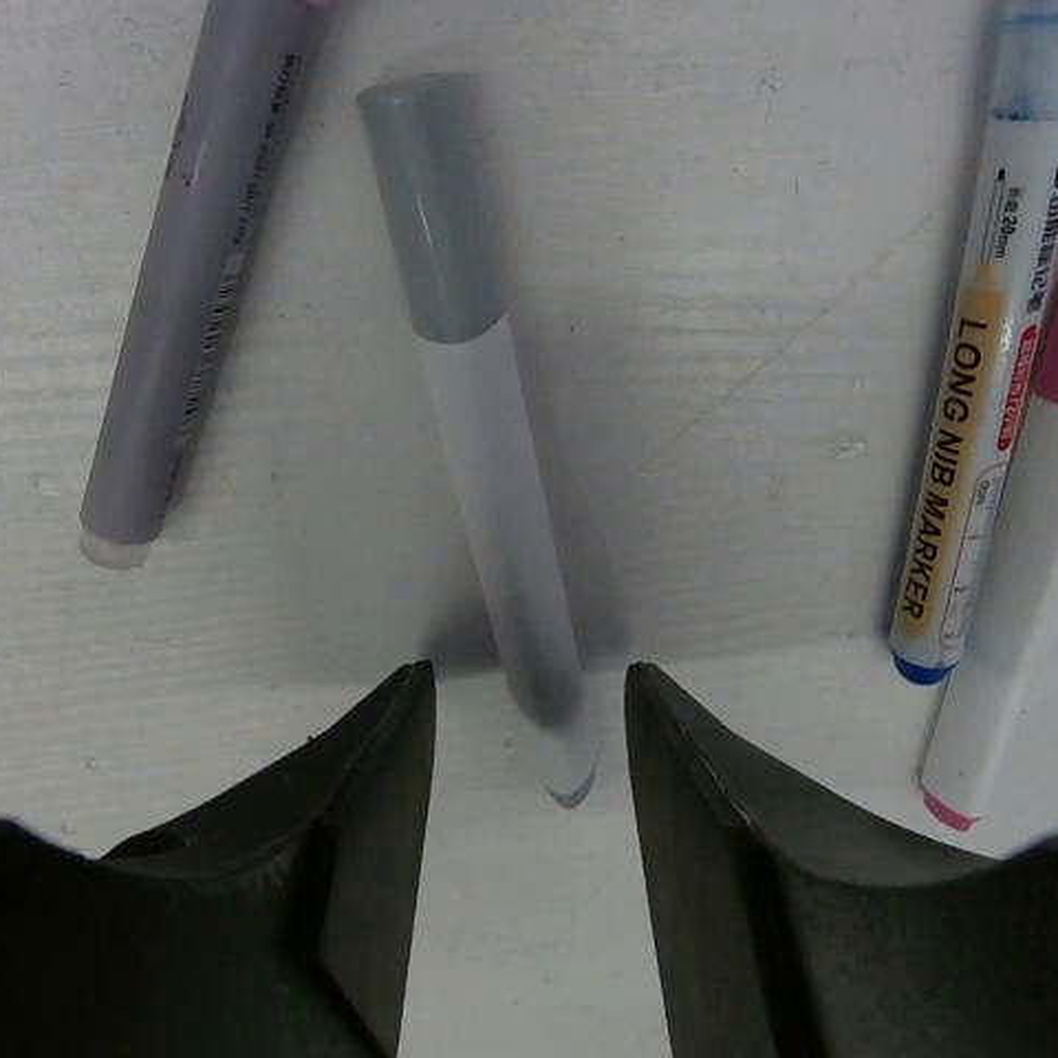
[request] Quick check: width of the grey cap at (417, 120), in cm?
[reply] around 1.2 centimetres
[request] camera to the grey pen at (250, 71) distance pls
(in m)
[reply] around 0.096 metres
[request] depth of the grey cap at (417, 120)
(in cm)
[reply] around 10.3 centimetres
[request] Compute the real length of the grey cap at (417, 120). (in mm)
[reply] around 31 millimetres
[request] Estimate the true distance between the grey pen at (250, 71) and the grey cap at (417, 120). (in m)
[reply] around 0.019 metres
